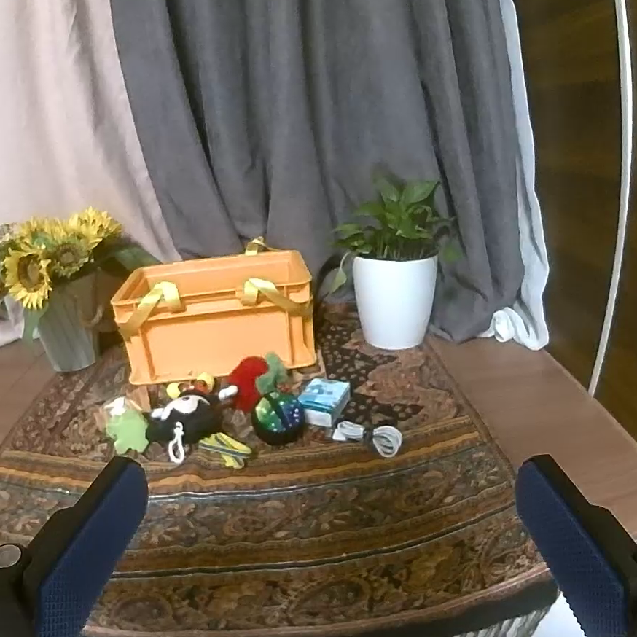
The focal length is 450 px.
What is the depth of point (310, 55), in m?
0.668
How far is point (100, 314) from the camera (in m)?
0.705
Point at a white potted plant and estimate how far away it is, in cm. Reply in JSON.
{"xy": [396, 243], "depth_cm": 67.0}
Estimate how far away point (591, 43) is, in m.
0.438
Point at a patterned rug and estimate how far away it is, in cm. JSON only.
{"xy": [323, 561], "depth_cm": 35.9}
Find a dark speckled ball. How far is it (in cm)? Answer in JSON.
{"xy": [278, 417], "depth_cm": 49.5}
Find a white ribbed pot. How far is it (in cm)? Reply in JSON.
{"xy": [396, 291], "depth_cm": 68.3}
